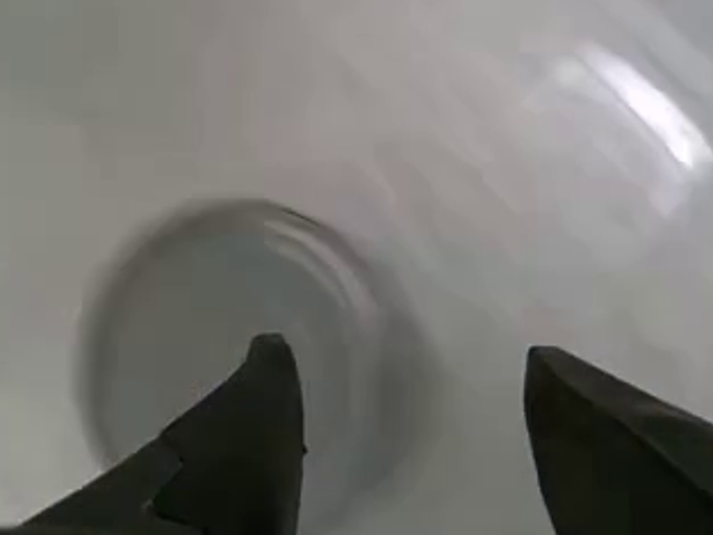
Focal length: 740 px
How do the surface at (308, 130) and the can at (206, 349) compare, which is closer to the camera?
the can at (206, 349)
How do the surface at (190, 438) and the surface at (486, 515) compare, which is closer to the camera?
the surface at (190, 438)
How do the surface at (85, 92) and the surface at (545, 48) compare, which is closer to the camera?
the surface at (545, 48)
How do the surface at (126, 217) and the surface at (490, 224) compare, which is closer to the camera?
the surface at (490, 224)
Say how far the surface at (126, 217) is from the can at (206, 349). Measure in cm. Round it.
7cm
